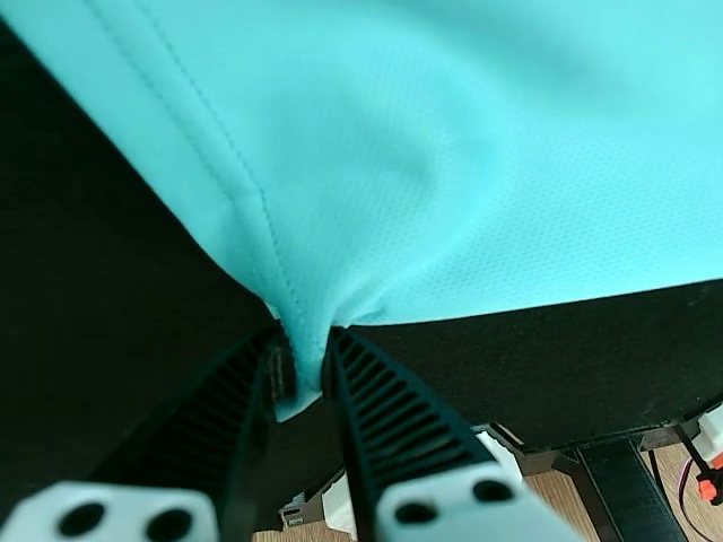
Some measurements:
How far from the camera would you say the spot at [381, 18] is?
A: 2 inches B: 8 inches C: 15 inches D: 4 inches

D

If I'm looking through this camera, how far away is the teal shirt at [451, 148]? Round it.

5 inches.

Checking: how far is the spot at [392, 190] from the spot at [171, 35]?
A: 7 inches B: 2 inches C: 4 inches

B

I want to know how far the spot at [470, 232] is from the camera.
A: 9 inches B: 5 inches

B

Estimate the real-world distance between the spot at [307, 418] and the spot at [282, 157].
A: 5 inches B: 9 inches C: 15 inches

A

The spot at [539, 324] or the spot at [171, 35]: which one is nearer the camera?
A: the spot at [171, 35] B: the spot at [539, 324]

A

